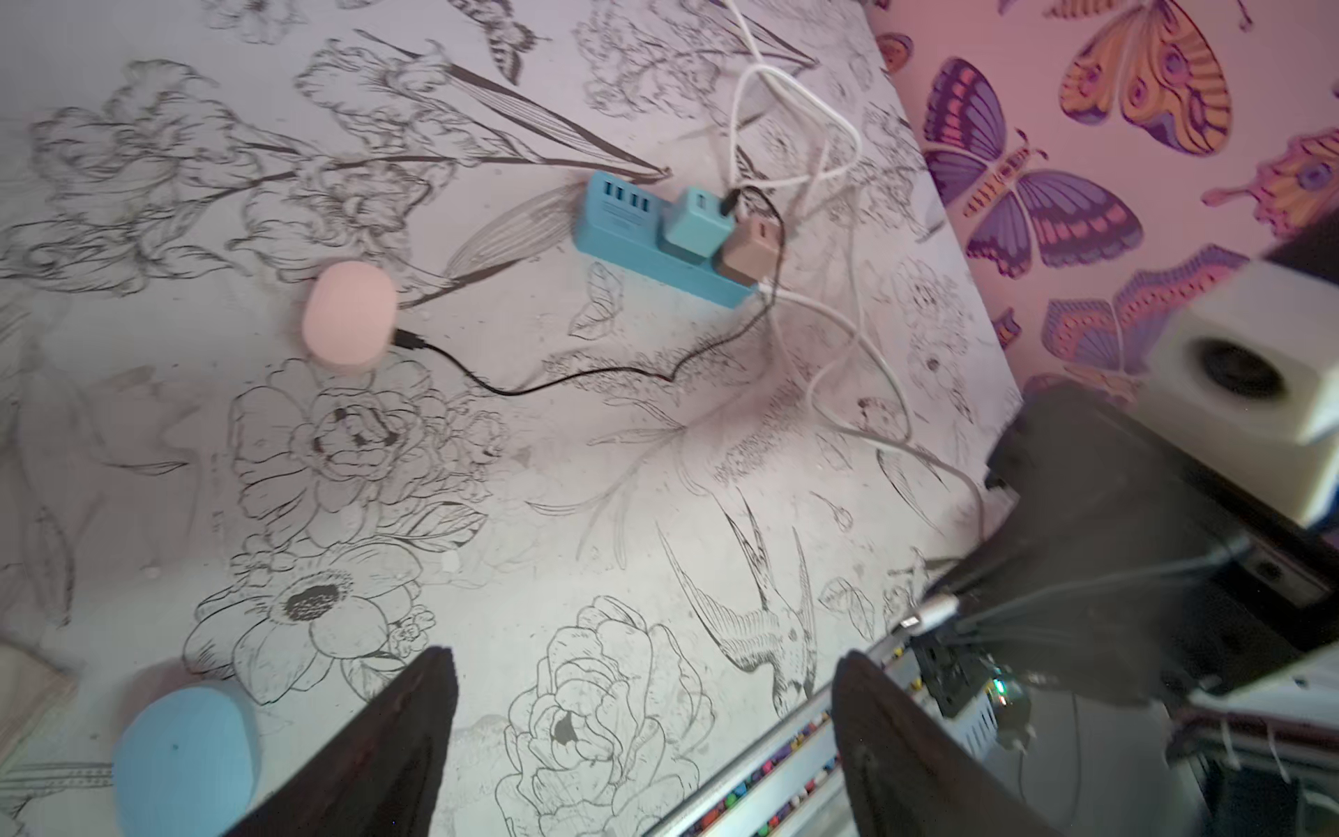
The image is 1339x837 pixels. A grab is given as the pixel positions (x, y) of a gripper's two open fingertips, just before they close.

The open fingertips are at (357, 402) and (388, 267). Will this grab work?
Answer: Yes

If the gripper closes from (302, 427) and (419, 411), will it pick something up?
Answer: No

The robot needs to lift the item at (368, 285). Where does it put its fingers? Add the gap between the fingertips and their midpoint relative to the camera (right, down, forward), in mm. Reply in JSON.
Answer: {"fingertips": [[288, 315], [413, 339]], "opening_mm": 62, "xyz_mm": [-170, -45, 273]}

